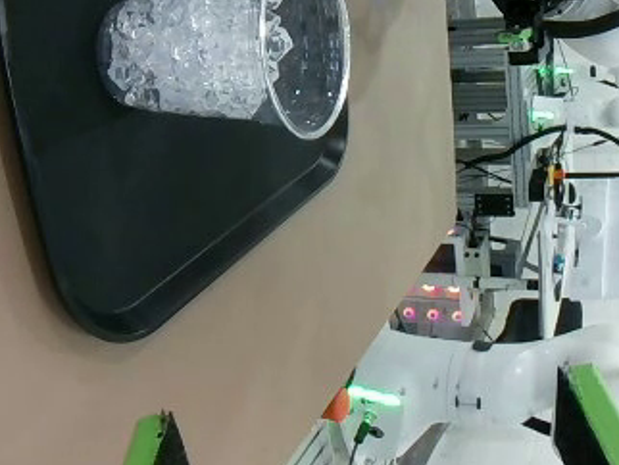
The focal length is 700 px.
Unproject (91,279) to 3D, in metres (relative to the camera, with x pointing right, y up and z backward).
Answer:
(-0.112, -0.025, -0.347)

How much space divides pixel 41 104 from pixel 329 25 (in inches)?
5.91

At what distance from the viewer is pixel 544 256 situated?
93.52 inches

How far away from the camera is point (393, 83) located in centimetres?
72.7

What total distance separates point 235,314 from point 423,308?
7.899 ft

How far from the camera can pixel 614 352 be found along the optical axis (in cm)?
79.4

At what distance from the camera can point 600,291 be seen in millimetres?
2193

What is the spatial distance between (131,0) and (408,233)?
519 mm

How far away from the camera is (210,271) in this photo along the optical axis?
1.389 feet

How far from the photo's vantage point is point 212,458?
459 mm

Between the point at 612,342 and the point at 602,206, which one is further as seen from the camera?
the point at 602,206

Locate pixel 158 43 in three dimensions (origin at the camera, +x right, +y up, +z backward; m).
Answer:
(-0.072, 0.088, -0.313)

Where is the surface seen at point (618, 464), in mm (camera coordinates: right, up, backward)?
(50, -39, -103)

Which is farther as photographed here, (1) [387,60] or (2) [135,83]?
(1) [387,60]

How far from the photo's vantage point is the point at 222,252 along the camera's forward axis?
44.2 centimetres

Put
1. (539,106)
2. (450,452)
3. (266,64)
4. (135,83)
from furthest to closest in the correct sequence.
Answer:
(450,452) → (539,106) → (135,83) → (266,64)

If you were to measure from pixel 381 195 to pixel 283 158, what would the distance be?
21.9cm

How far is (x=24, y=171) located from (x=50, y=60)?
0.186ft

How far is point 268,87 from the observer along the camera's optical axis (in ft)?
0.97

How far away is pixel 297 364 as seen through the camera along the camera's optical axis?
56.2 cm

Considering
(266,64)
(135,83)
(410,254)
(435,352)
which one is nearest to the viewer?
(266,64)

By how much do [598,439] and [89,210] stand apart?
287mm

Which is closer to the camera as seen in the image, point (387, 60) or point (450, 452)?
point (387, 60)
